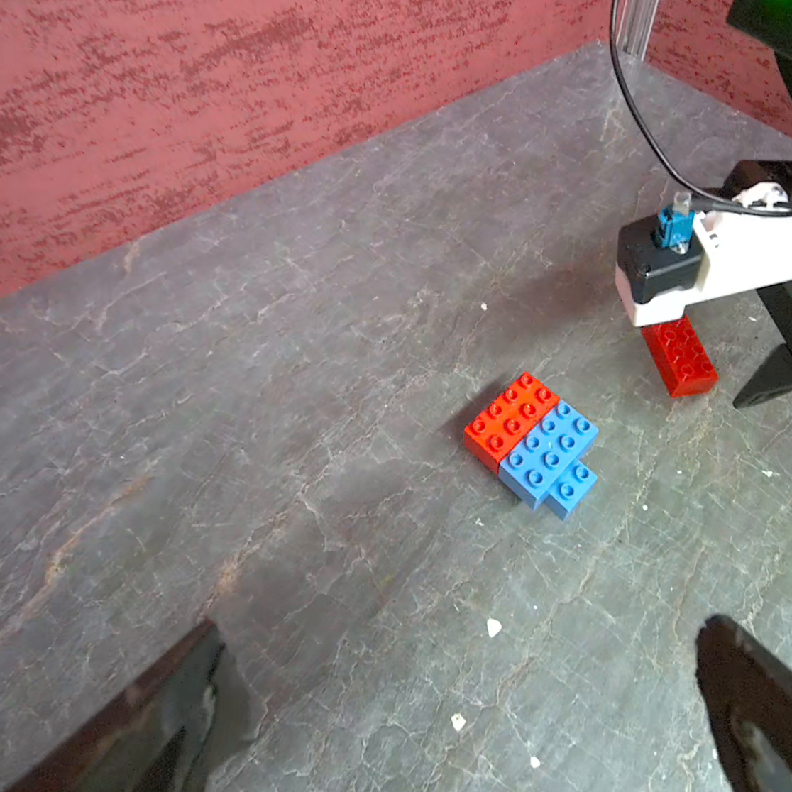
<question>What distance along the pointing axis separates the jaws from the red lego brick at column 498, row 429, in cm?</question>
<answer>Approx. 20.3 cm.</answer>
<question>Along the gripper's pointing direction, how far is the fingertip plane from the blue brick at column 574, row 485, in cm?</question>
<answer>Something like 18.5 cm.</answer>
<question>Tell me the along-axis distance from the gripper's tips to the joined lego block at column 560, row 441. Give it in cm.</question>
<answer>About 19.2 cm along the axis.</answer>
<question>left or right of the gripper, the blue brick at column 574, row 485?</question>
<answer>I'd say right.</answer>
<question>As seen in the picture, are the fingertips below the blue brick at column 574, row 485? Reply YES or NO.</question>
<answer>YES.</answer>
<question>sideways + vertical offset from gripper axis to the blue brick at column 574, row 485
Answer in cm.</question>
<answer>You'd move 7.3 cm right and 11.5 cm down.</answer>
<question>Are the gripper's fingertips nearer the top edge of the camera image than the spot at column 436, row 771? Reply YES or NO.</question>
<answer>YES.</answer>
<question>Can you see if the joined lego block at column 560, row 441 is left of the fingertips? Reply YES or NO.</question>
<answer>NO.</answer>
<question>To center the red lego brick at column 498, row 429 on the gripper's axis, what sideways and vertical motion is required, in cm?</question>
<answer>Shift 2.3 cm right and 8.7 cm down.</answer>
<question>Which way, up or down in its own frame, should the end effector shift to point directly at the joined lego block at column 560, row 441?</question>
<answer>Move down.</answer>
